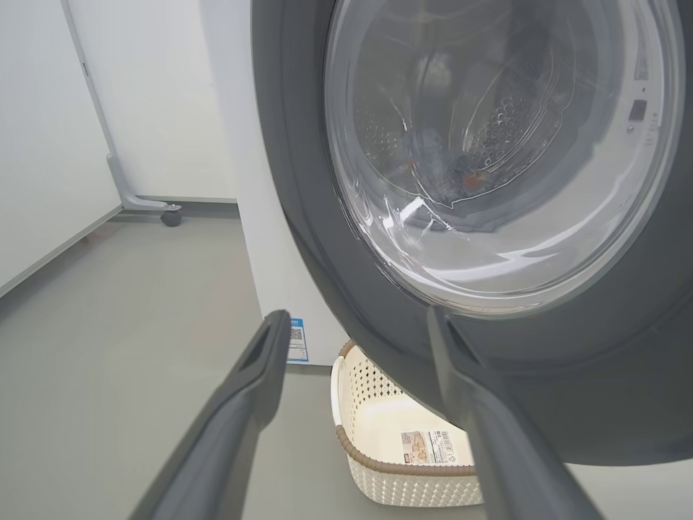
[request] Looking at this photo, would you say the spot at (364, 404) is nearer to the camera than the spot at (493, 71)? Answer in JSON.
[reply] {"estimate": false}
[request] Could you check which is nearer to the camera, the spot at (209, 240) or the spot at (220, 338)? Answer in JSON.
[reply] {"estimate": "spot at (220, 338)"}
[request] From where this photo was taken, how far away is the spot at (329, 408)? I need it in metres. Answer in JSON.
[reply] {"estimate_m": 0.605}
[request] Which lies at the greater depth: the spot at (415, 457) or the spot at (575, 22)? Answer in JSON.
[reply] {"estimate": "spot at (415, 457)"}
